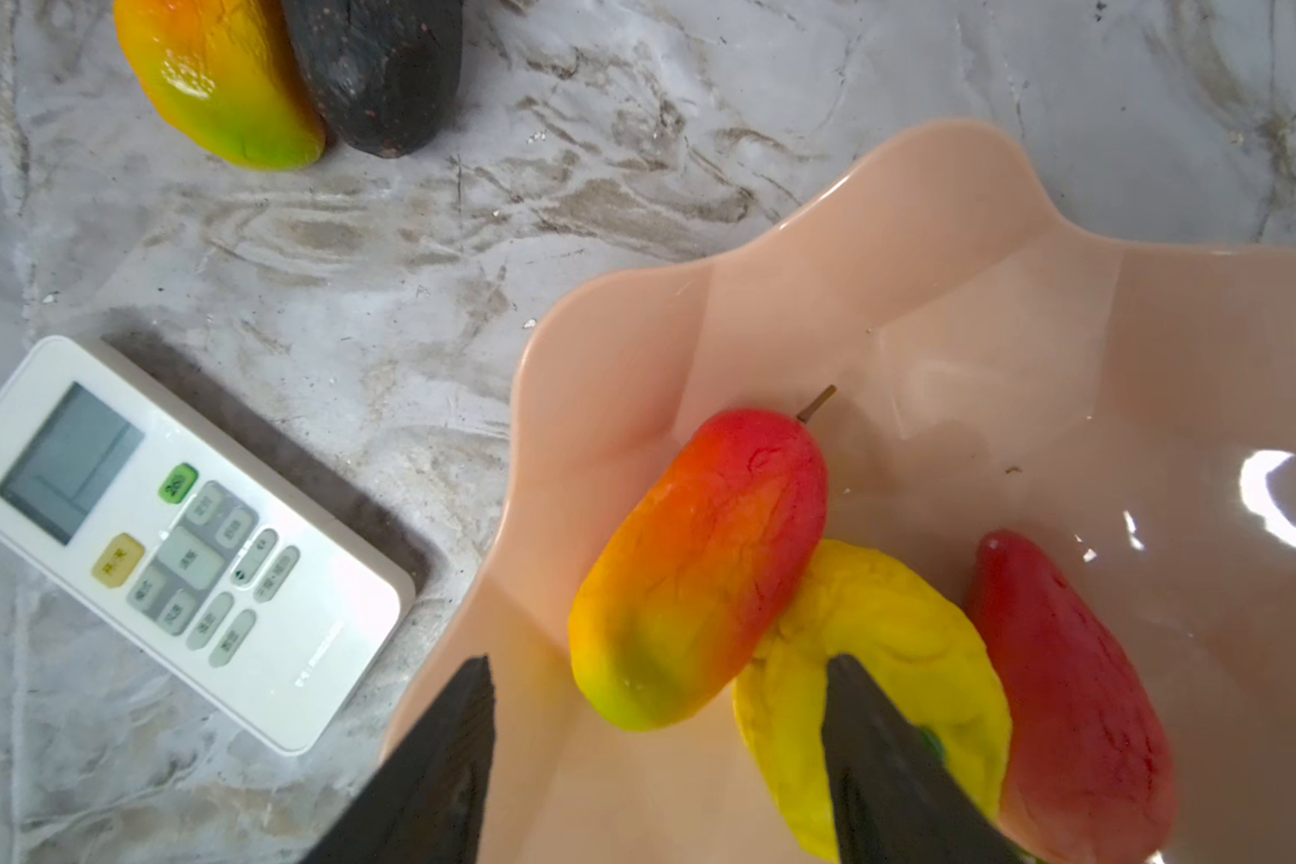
**To shift the view from the white remote control toward the red strawberry at x=1069, y=695, should the camera pan right or left?
A) right
B) left**
A

**Which way would a fan aimed from the red strawberry at x=1069, y=695 at the mango push the air, left or right as seen by the camera?
A) left
B) right**
A

**Which is nearer the right edge of the frame, the bumpy yellow citrus or the mango?
A) the bumpy yellow citrus
B) the mango**
A

**Using clock directions with 12 straight ahead, is the white remote control nearer 3 o'clock or 9 o'clock for someone behind the camera facing the same way?
A) 9 o'clock
B) 3 o'clock**
A

